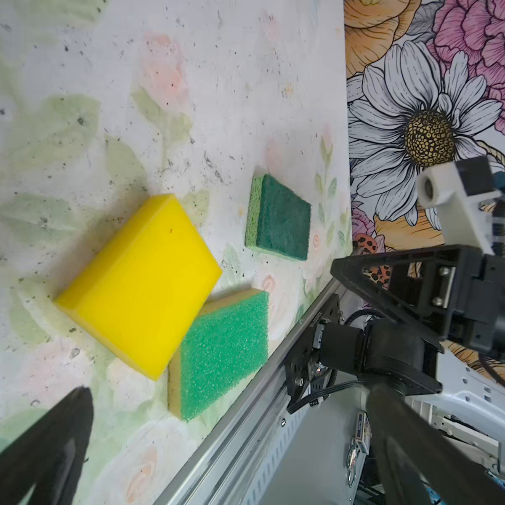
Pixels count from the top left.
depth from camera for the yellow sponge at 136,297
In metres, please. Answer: Depth: 0.158 metres.
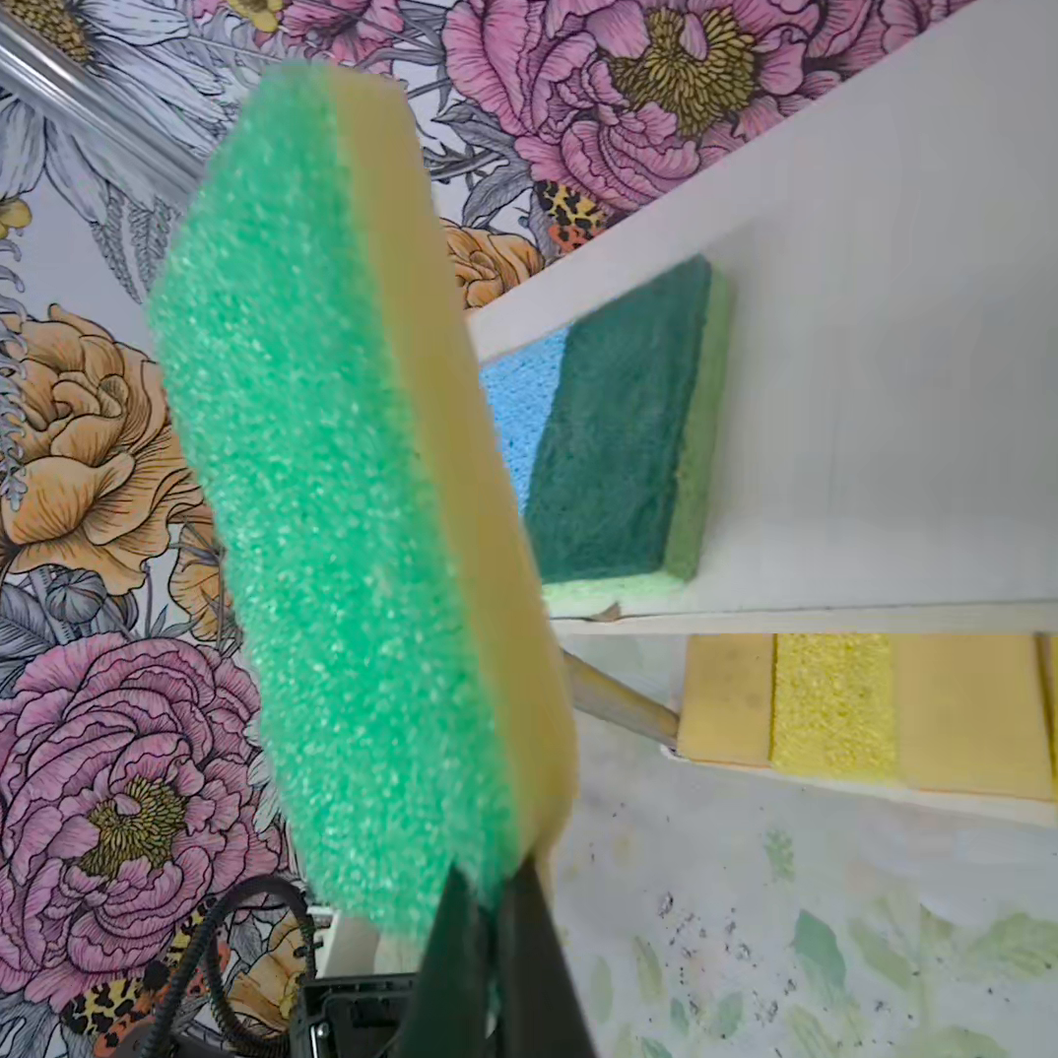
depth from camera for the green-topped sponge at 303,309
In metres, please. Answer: Depth: 0.096 metres.
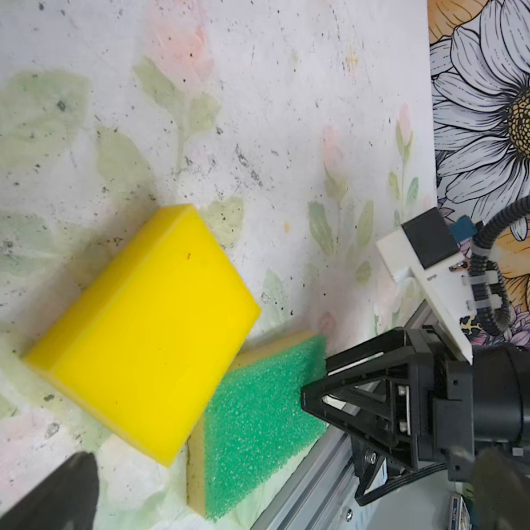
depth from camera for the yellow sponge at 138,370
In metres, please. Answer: Depth: 0.154 metres.
